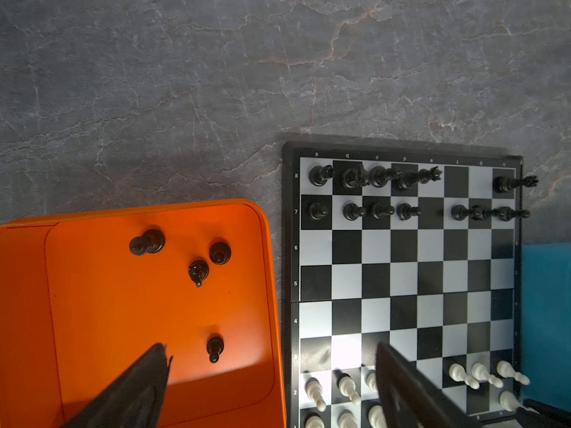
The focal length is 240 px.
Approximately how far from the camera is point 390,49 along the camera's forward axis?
0.270 m

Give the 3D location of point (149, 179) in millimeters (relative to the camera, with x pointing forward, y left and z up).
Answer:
(212, 124, 29)

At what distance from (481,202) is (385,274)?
0.138m

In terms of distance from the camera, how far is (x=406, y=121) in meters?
0.274

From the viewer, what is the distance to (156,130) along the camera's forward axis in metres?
0.214

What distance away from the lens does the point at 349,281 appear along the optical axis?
0.239m

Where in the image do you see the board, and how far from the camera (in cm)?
[403, 274], 25.3 cm

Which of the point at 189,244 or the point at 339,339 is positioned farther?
the point at 339,339

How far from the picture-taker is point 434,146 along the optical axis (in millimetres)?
282

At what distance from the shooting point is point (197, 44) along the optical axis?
0.223 m

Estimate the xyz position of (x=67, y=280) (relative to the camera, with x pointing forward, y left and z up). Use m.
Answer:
(0.193, 0.186, -0.053)

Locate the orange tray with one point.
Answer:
(17, 296)

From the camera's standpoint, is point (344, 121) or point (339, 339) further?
point (344, 121)

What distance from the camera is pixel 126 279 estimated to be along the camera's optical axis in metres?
0.204

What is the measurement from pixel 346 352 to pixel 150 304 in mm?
191

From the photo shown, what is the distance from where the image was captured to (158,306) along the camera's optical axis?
21.0cm

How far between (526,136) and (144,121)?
43.5 cm
